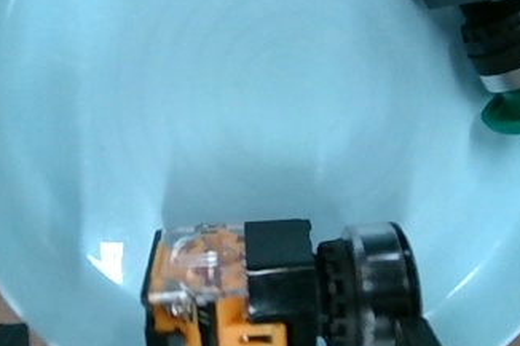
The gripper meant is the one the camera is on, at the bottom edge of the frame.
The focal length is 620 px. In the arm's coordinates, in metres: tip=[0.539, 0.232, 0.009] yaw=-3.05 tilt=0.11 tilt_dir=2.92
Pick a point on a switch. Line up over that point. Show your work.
Switch: pixel (267, 306)
Going straight down, the gripper lands at: (216, 334)
Gap right in the picture ≈ 0.011 m
Gap up in the picture ≈ 0.015 m
Picture right, in the arm's axes = (cos(yaw), sin(yaw)) = (cos(-3.05), sin(-3.05)) = (-0.996, -0.091)
Picture up, in the arm's axes = (-sin(yaw), cos(yaw)) = (0.091, -0.996)
Move = gap right * picture right + gap up * picture up = 0.011 * (-0.996, -0.091) + 0.015 * (0.091, -0.996) = (-0.010, -0.016) m
New position = tip + move = (0.539, 0.232) + (-0.010, -0.016) = (0.529, 0.216) m
Distance to move = sqrt((-0.010)^2 + (-0.016)^2) = 0.019 m
Already lined up (within 0.02 m)? 0.019 < 0.02, so yes
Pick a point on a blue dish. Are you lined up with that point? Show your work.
Blue dish: pixel (267, 31)
Going straight down, the gripper lands at: (216, 334)
Gap right in the picture ≈ 0.017 m
Gap up in the picture ≈ 0.080 m
Picture right, in the arm's axes = (cos(yaw), sin(yaw)) = (cos(-3.05), sin(-3.05)) = (-0.996, -0.091)
Picture up, in the arm's axes = (-sin(yaw), cos(yaw)) = (0.091, -0.996)
Move = gap right * picture right + gap up * picture up = 0.017 * (-0.996, -0.091) + 0.080 * (0.091, -0.996) = (-0.010, -0.081) m
New position = tip + move = (0.539, 0.232) + (-0.010, -0.081) = (0.529, 0.151) m
Distance to move = sqrt((-0.010)^2 + (-0.081)^2) = 0.082 m
Lined up (within 0.02 m)? 0.082 >= 0.02, so no
